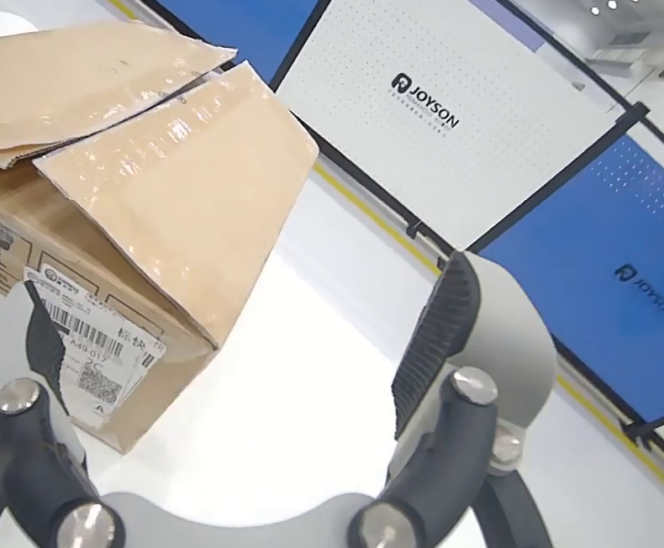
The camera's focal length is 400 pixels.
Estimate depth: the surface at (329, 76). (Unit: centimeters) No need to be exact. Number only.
229
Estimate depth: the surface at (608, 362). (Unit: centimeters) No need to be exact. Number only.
263
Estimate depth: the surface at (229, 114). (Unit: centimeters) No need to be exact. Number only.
32
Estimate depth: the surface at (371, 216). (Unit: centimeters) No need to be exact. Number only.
237
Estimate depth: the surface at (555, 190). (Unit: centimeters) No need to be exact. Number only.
227
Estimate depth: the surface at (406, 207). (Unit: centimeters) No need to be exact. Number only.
255
